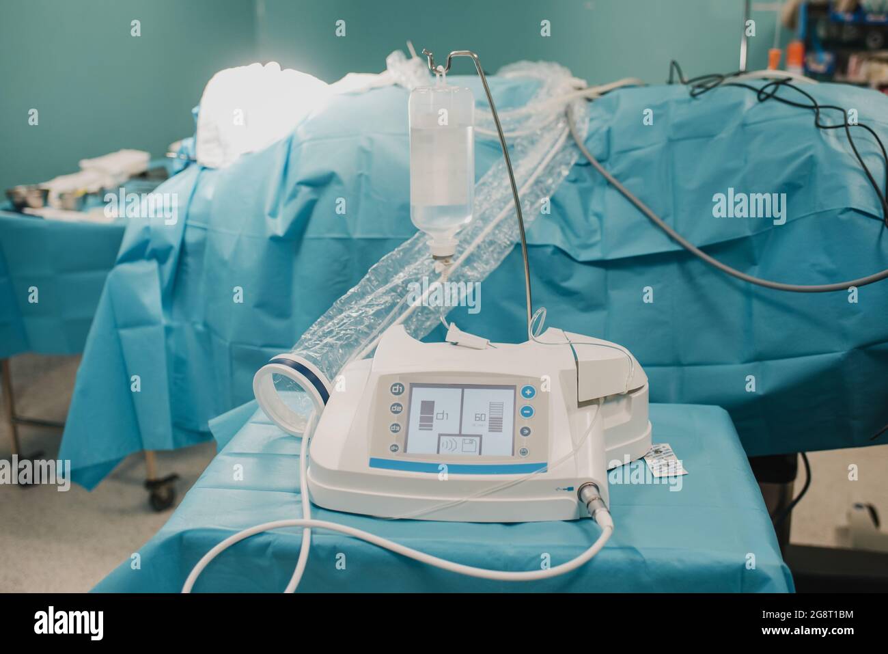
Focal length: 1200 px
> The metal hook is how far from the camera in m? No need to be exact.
1.3 meters
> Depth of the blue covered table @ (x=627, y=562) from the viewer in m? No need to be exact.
1.1 meters
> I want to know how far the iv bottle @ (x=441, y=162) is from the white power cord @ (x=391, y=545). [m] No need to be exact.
0.4 meters
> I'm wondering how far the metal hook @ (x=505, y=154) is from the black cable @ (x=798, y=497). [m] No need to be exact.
0.7 meters
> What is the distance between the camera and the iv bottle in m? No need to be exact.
1.4 meters
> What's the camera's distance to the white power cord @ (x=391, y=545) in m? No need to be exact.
1.1 meters
